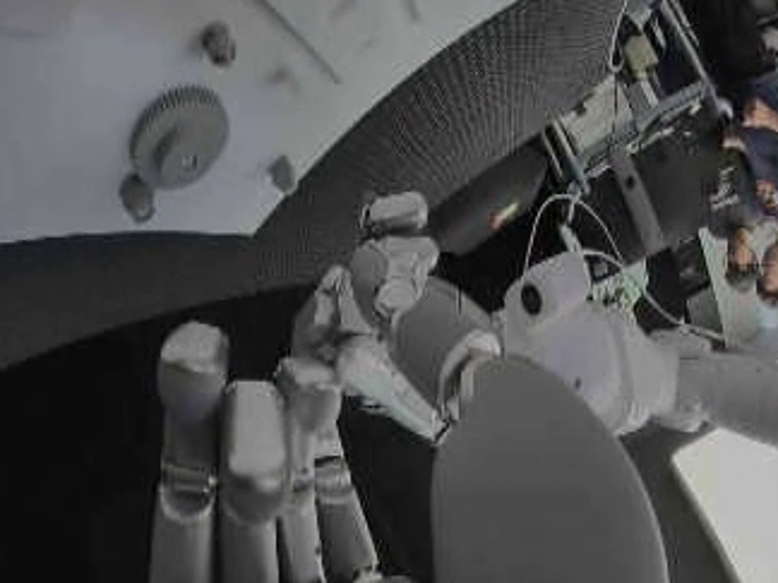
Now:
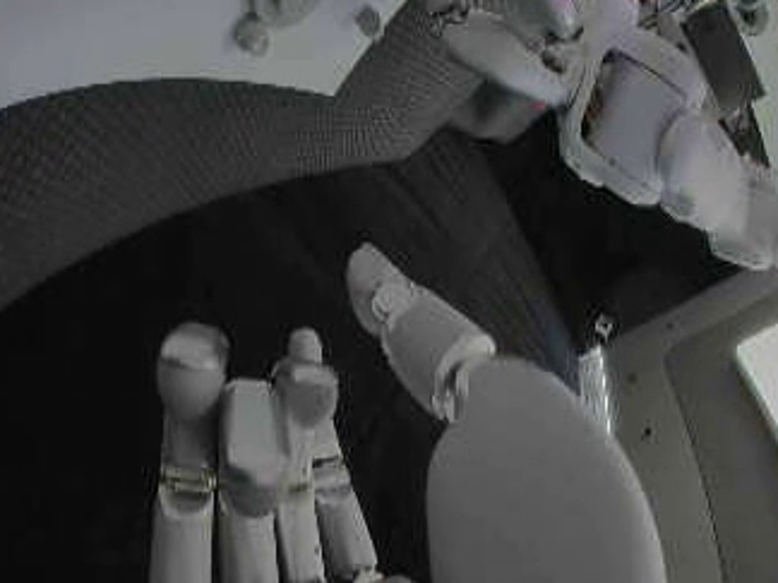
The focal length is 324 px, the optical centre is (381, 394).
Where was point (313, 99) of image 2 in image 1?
[229, 240]
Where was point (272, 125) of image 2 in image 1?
[184, 264]
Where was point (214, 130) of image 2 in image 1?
[118, 273]
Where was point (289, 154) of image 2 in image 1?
[208, 285]
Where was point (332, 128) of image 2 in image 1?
[256, 261]
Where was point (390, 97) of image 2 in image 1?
[322, 231]
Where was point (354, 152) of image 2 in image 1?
[285, 278]
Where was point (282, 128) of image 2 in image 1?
[196, 266]
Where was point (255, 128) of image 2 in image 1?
[165, 268]
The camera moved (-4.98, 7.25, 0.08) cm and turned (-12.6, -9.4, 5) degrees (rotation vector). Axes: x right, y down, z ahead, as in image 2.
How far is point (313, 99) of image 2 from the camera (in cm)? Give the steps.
Same point in image 1: (229, 240)
Lens distortion: too large to triangulate
Depth by eye: about 29.2 cm
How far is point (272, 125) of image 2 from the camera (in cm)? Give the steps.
Same point in image 1: (184, 264)
Lens distortion: too large to triangulate
Depth by eye: about 28.3 cm
